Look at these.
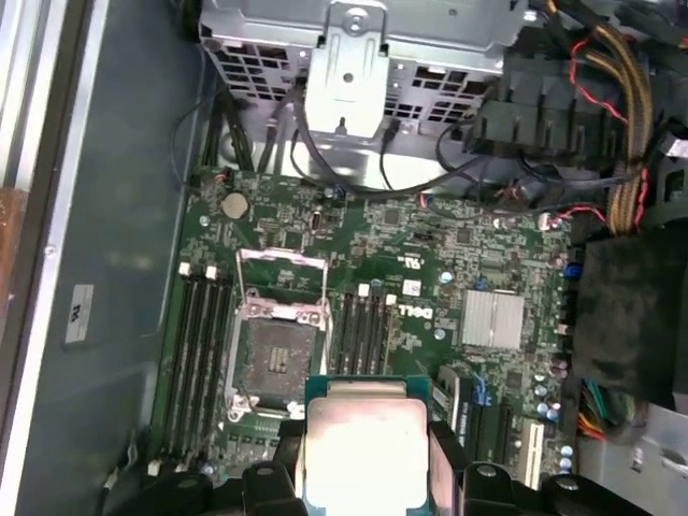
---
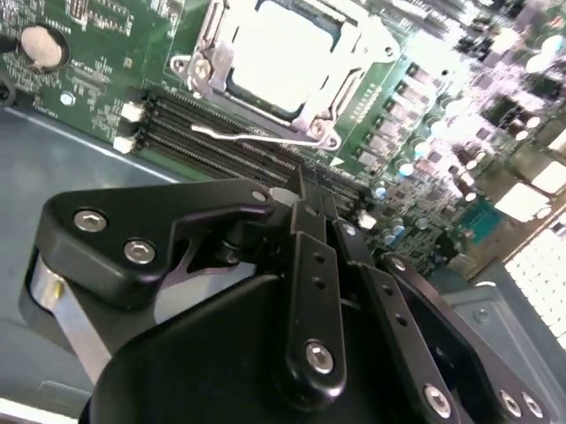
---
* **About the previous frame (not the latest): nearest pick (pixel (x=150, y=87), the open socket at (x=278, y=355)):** Pixel (x=150, y=87).
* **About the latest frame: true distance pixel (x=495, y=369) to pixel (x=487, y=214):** 15.6 cm.
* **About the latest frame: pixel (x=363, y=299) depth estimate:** 9.0 cm.
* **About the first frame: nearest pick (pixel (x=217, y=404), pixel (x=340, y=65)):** Pixel (x=340, y=65).
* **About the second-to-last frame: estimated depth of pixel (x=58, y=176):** 18.6 cm.
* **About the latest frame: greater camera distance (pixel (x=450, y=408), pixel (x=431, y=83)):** Pixel (x=431, y=83).
